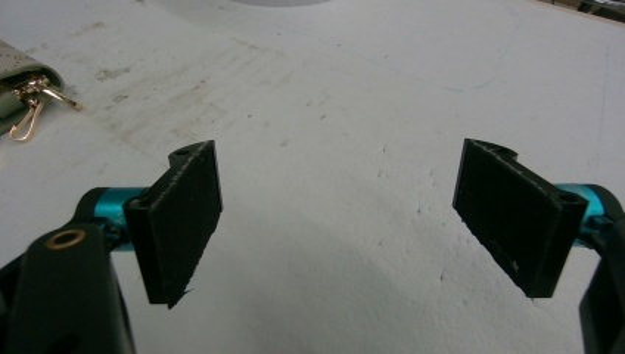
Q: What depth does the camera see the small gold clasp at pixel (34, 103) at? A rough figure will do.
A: About 18 centimeters
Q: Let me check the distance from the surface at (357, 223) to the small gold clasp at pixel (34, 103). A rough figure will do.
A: About 19 centimeters
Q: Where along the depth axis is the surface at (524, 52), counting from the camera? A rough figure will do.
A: About 25 centimeters
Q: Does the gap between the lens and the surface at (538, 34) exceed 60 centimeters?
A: No
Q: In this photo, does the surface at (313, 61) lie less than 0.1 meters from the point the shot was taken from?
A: No
